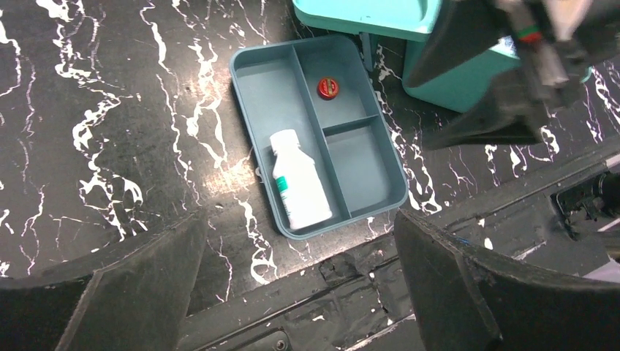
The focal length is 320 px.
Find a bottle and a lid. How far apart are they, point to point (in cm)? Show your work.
Bottle: at (295, 175), depth ≈ 31.7 cm
Lid: at (285, 140), depth ≈ 32.7 cm
Gap in the image plane ≈ 3.8 cm
Depth gap = 32.7 - 31.7 = 1.0 cm
Distance = √(gap in the image plane² + depth gap²) = √(3.8² + 1.0²) = 3.9 cm
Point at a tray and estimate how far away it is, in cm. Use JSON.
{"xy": [278, 71], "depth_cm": 37.8}
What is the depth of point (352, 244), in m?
0.359
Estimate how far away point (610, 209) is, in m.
0.446
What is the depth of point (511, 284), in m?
0.067
